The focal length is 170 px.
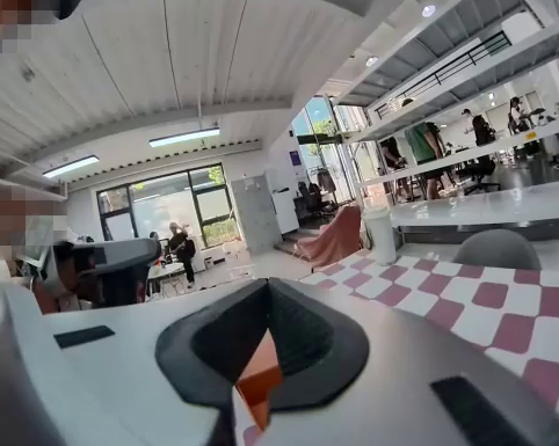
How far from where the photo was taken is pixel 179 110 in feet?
6.983

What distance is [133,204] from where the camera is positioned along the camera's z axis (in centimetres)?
371.3

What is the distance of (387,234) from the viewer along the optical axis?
1.704 feet

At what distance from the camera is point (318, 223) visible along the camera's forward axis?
15.139 ft

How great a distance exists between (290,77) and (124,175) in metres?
4.423

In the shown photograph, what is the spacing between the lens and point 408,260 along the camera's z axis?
51.8 cm

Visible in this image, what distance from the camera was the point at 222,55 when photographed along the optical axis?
1.398m

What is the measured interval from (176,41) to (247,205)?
3.418 meters

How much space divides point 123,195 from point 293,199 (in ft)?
15.183

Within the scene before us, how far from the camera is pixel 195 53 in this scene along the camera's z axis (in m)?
1.250

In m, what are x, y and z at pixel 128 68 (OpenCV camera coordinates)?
(-1.652, -1.603, 1.041)

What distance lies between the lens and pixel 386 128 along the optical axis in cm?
128.6

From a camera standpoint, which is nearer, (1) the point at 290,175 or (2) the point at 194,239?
(2) the point at 194,239

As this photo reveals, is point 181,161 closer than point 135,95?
No

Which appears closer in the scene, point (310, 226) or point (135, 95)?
point (135, 95)

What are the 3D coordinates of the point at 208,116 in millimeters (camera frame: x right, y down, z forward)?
(-1151, -1693, 2345)

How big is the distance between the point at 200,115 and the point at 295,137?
11.727ft

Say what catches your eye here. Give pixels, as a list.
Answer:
- box [259,379]
